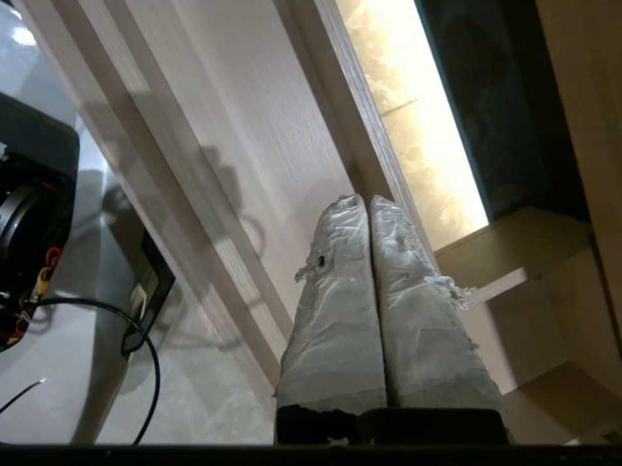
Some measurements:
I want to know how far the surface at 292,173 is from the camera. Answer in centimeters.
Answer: 45.4 cm
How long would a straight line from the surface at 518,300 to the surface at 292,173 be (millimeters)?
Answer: 355 mm
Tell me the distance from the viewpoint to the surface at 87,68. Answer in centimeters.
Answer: 28.3 cm
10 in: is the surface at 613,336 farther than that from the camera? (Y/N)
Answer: Y
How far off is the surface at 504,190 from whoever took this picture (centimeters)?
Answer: 52.9 cm
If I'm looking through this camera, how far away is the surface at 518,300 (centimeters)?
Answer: 55.3 cm
